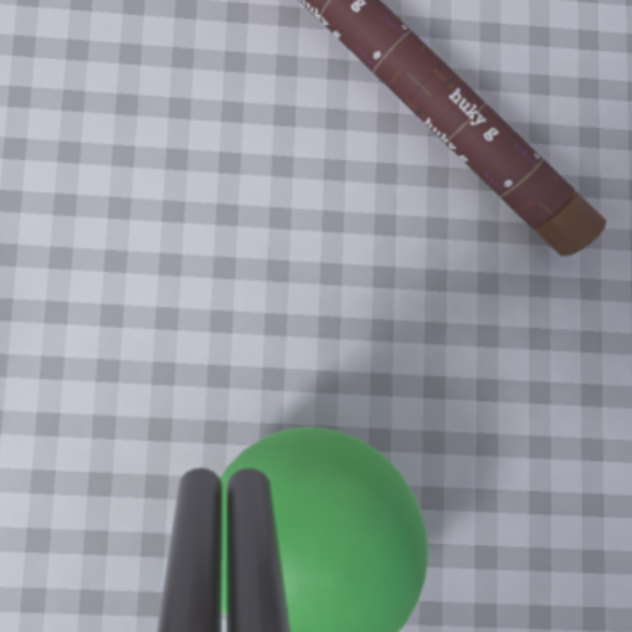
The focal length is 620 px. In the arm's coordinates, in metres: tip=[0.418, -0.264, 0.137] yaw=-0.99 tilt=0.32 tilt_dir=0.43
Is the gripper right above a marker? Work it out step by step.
Marker: at (441, 99)
Where the gripper would land: (214, 449)
Gap right in the picture: about 0.067 m
Gap up in the picture: about 0.106 m
Picture right, in the arm's axes = (cos(yaw), sin(yaw)) = (cos(-0.99), sin(-0.99)) = (0.549, -0.836)
Picture up, in the arm's axes = (-sin(yaw), cos(yaw)) = (0.836, 0.549)
Move = gap right * picture right + gap up * picture up = 0.067 * (0.549, -0.836) + 0.106 * (0.836, 0.549) = (0.125, 0.002) m
Target = tip + move = (0.418, -0.264) + (0.125, 0.002) = (0.543, -0.262) m
Distance to move = sqrt(0.125^2 + 0.002^2) = 0.125 m
Lined up (within 0.02 m)? 0.125 >= 0.02, so no
